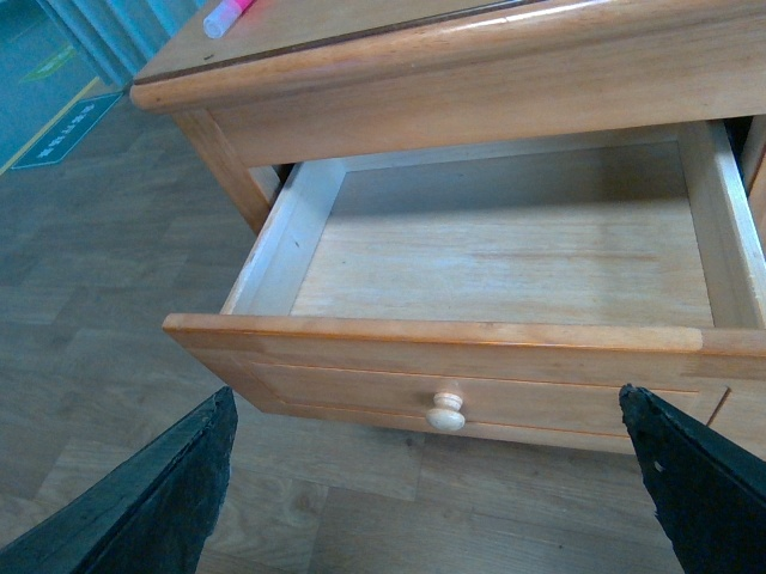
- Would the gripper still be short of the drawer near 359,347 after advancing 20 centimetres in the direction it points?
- No
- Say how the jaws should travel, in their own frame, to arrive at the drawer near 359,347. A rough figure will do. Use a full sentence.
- It's 2 centimetres to the left, 9 centimetres down and 15 centimetres forward.
